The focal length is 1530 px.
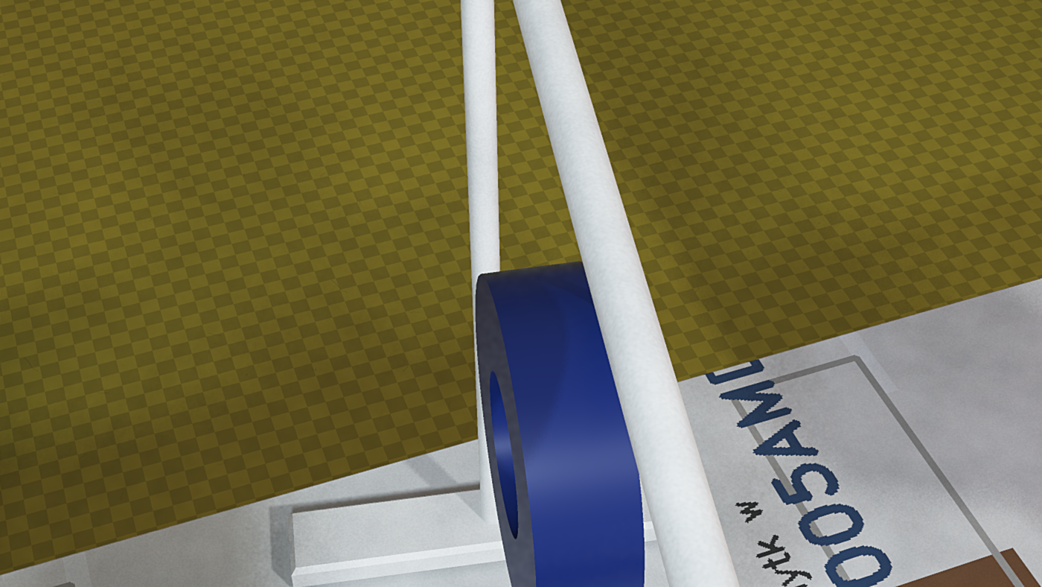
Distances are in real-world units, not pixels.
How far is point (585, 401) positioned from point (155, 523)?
133.9 centimetres

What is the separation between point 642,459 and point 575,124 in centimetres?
7.6

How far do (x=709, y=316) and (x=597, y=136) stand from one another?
1.465 meters

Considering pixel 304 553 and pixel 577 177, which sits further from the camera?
pixel 304 553

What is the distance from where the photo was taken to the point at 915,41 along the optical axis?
82.57 inches

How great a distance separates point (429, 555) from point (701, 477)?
38.2cm

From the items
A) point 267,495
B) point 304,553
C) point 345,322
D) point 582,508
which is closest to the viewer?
point 582,508

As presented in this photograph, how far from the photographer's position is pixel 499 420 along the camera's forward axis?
0.996ft

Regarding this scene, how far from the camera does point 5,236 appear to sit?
1828 millimetres

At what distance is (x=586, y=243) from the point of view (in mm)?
256

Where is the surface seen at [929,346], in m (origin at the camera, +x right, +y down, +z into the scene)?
(0.182, 0.023, 0.682)

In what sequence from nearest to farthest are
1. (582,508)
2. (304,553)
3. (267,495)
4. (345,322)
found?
(582,508)
(304,553)
(267,495)
(345,322)

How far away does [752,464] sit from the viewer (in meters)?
0.635

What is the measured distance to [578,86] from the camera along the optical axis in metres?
0.285

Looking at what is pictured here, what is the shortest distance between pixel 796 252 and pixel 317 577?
1.287m

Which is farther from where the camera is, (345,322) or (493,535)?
(345,322)

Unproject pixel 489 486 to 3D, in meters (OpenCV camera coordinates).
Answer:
(-0.012, 0.073, 0.582)

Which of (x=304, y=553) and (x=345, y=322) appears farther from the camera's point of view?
(x=345, y=322)

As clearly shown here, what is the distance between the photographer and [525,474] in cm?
25.6

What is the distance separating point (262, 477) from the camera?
1.566m

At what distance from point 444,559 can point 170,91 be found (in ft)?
5.063

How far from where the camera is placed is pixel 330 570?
1.924 feet

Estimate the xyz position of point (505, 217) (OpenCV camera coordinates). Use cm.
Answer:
(-1.8, -9.2, 184.7)
